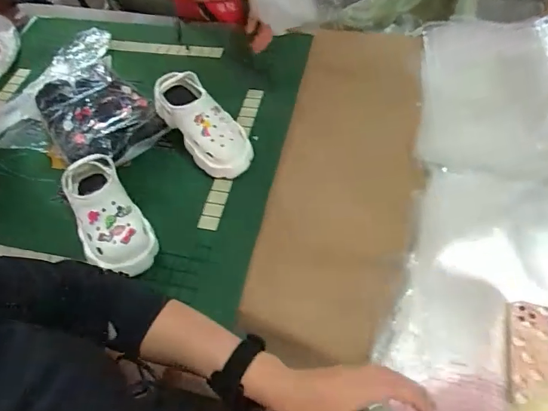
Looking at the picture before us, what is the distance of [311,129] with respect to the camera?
1.00 m

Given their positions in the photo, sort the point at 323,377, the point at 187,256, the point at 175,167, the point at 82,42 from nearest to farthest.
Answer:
the point at 323,377, the point at 187,256, the point at 175,167, the point at 82,42

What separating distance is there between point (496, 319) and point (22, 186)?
0.94m

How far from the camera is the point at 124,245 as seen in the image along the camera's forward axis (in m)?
0.74

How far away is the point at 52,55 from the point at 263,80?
54.7 cm

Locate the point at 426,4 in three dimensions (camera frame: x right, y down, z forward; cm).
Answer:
(46.3, -61.1, 131.8)

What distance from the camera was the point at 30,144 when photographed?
960 millimetres

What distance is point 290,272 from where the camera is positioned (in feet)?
2.50

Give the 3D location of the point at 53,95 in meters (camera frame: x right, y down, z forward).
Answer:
(-0.473, -0.236, 0.930)

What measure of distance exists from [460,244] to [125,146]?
685 mm

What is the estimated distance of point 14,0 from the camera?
49.99 inches

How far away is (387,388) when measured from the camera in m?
0.40

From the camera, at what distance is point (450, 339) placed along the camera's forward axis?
0.66 metres

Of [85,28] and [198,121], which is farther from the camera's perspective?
[85,28]

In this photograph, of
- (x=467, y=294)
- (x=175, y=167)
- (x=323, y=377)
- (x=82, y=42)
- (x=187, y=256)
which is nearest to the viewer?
(x=323, y=377)

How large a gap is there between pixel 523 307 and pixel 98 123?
83.5cm

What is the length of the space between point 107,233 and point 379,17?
102.4 cm

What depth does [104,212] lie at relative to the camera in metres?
0.76

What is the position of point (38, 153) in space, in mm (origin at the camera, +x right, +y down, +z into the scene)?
(-519, -114, 956)

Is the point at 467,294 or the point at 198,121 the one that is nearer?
the point at 467,294

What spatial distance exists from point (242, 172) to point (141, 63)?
20.06 inches

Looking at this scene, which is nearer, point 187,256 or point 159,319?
point 159,319

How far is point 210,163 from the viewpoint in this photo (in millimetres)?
859
